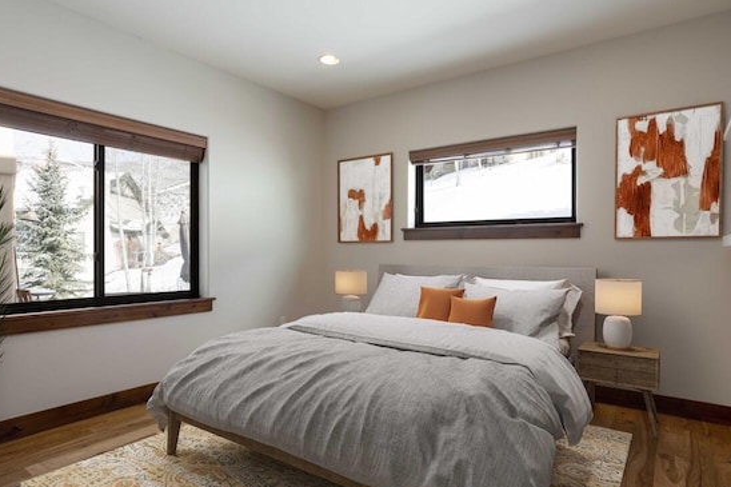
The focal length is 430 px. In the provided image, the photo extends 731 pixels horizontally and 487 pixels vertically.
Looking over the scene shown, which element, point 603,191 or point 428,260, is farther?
point 428,260

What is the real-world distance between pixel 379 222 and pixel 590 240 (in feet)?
6.41

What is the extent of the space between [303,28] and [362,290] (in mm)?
2192

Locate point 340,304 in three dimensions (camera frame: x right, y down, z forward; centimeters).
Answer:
(-25, 65, 455)

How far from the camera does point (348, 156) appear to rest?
4646 mm

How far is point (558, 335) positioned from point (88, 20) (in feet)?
12.3

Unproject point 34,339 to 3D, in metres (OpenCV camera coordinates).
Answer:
(-2.07, 0.61, 2.80)

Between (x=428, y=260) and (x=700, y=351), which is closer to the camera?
(x=700, y=351)

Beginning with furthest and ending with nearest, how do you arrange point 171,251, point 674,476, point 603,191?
point 171,251
point 603,191
point 674,476

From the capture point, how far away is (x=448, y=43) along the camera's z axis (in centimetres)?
329

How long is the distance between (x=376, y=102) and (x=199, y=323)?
2.71 meters

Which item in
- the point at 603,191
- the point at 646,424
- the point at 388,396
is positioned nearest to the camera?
the point at 388,396

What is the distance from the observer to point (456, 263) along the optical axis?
12.6ft

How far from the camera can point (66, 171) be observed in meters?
3.09

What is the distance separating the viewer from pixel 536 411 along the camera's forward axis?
163 cm

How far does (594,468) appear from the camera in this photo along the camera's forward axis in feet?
6.91

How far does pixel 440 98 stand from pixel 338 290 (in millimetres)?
2024

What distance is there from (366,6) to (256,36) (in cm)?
90

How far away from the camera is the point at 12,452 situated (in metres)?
2.50

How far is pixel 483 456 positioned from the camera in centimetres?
136

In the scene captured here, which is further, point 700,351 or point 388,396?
point 700,351

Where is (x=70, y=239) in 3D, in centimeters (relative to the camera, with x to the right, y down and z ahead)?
(-203, -2, 309)

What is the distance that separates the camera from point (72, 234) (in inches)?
122
